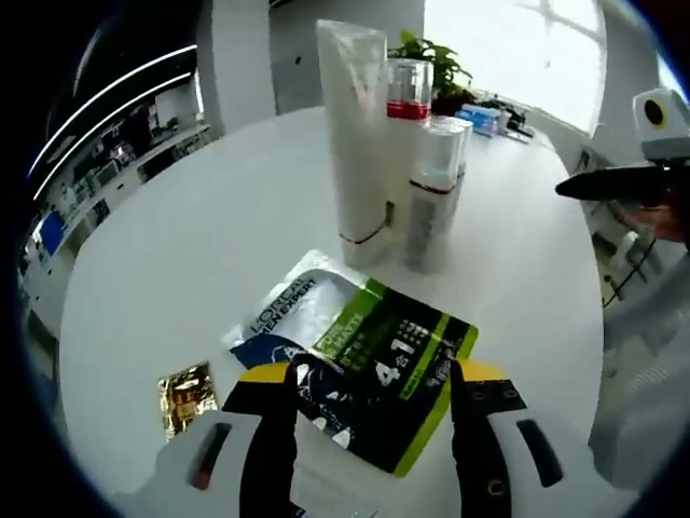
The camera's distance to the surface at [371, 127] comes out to 12.0 centimeters.
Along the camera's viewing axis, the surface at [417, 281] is 18.8 centimeters out.
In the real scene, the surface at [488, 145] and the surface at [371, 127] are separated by 56.0 centimeters, point to point.
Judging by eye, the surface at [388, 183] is 16.4 centimeters from the camera.
